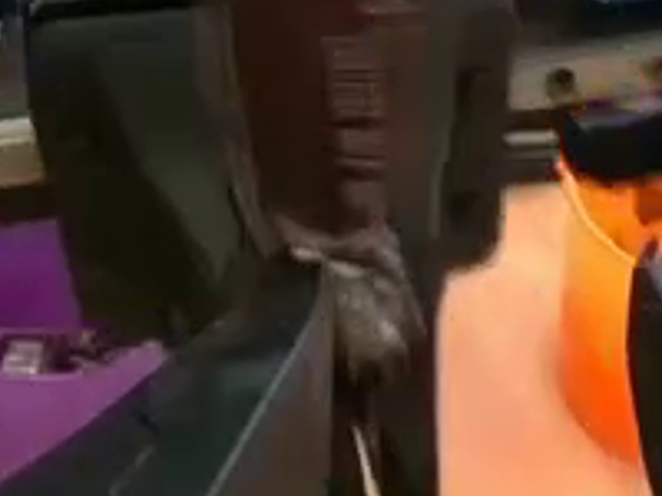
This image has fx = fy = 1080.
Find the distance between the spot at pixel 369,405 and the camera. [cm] 13.3 centimetres
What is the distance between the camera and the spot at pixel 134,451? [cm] 6.9 centimetres
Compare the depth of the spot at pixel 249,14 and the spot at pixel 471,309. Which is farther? The spot at pixel 471,309
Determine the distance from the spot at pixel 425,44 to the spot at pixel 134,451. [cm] 9.3 centimetres
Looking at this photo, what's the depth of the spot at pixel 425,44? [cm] 14.9 centimetres
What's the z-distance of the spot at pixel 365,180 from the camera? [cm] 14.5 centimetres
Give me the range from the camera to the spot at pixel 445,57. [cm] 15.1 centimetres
